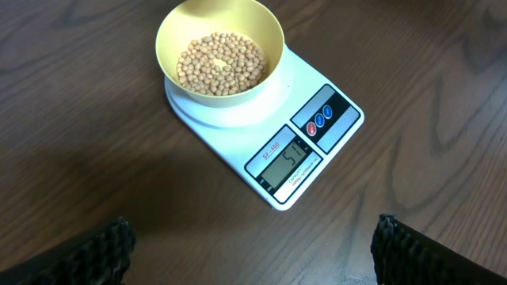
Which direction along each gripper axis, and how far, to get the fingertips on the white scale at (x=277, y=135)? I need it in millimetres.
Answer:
Right by 24 mm; down by 42 mm; forward by 179 mm.
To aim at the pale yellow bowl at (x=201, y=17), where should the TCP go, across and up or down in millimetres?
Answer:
Left by 57 mm; up by 72 mm.
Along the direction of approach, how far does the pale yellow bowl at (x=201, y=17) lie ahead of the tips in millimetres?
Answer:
231 mm.
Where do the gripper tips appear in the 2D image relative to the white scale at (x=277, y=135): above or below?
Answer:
Below.
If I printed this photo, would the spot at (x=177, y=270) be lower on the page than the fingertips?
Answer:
Yes.
